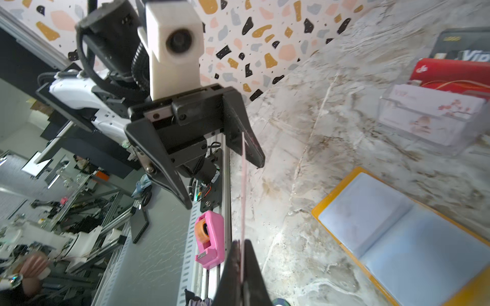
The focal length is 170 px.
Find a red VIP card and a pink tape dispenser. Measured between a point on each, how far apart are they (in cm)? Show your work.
Red VIP card: at (436, 74), depth ≈ 23.0 cm
Pink tape dispenser: at (210, 222), depth ≈ 36.5 cm
Difference in the image plane ≈ 40.5 cm
Depth difference = 36.5 - 23.0 = 13.5 cm
Distance = sqrt(difference in the image plane^2 + depth difference^2) = sqrt(40.5^2 + 13.5^2) = 42.7 cm
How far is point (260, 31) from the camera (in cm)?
56.4
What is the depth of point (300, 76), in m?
0.525
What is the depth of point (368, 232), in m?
0.217
